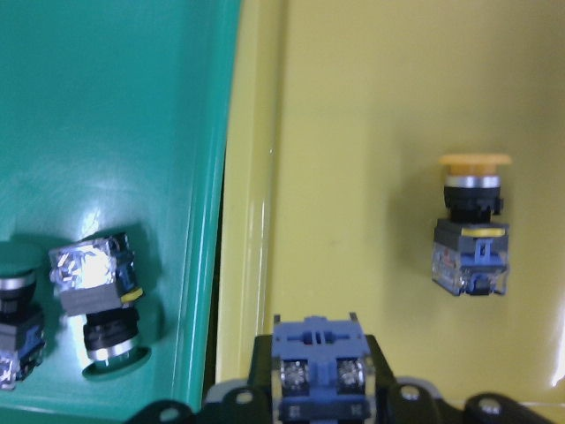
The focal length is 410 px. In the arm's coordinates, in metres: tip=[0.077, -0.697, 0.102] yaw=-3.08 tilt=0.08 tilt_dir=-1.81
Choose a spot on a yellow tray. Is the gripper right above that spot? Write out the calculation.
Yellow tray: pixel (356, 92)
Going straight down, the gripper lands at: (314, 359)
Error right in the image ≈ 0.035 m
Error up in the image ≈ 0.125 m
Image right, in the arm's axes = (cos(yaw), sin(yaw)) = (cos(-3.08), sin(-3.08)) = (-0.998, -0.062)
Image up, in the arm's axes = (-sin(yaw), cos(yaw)) = (0.062, -0.998)
Move = error right × image right + error up × image up = 0.035 × (-0.998, -0.062) + 0.125 × (0.062, -0.998) = (-0.027, -0.127) m
Target = tip + move = (0.077, -0.697) + (-0.027, -0.127) = (0.050, -0.824) m
Length of the move = √((-0.027)² + (-0.127)²) = 0.130 m
Lined up (within 0.02 m)? 0.130 ≥ 0.02, so no
